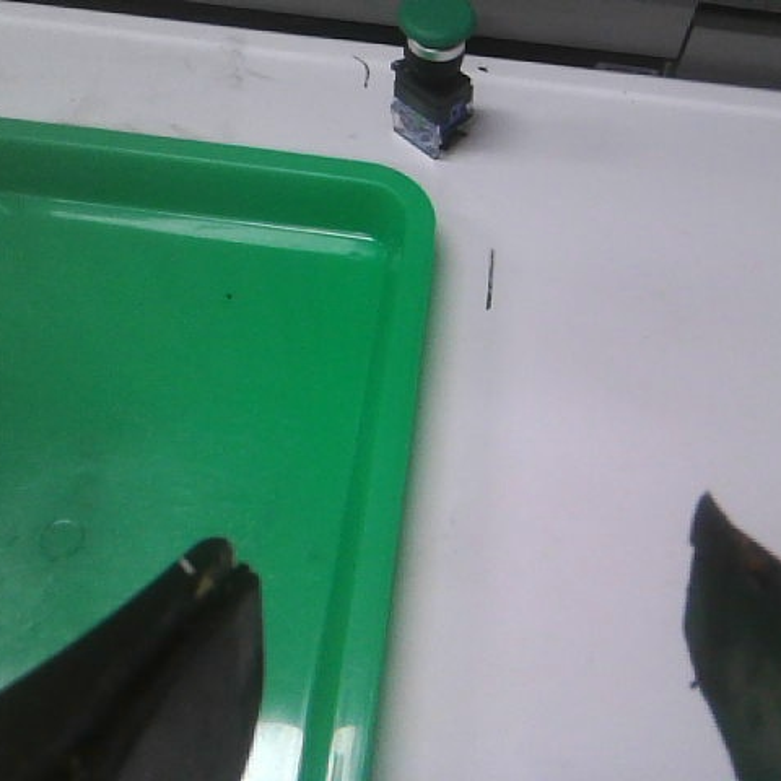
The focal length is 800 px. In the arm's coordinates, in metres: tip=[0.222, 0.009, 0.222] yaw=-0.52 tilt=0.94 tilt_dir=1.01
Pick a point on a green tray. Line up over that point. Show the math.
Green tray: at (181, 324)
Where the gripper would land: (442, 775)
Gap right in the image ≈ -0.120 m
Gap up in the image ≈ 0.186 m
Image right, in the arm's axes = (cos(yaw), sin(yaw)) = (cos(-0.52), sin(-0.52)) = (0.868, -0.497)
Image up, in the arm's axes = (-sin(yaw), cos(yaw)) = (0.497, 0.868)
Move = gap right · image right + gap up · image up = -0.120 · (0.868, -0.497) + 0.186 · (0.497, 0.868) = (-0.012, 0.221) m
Target = tip + move = (0.222, 0.009) + (-0.012, 0.221) = (0.210, 0.230) m
Length of the move = √((-0.012)² + 0.221²) = 0.221 m
Lined up before moving (within 0.02 m)? 0.221 ≥ 0.02, so no
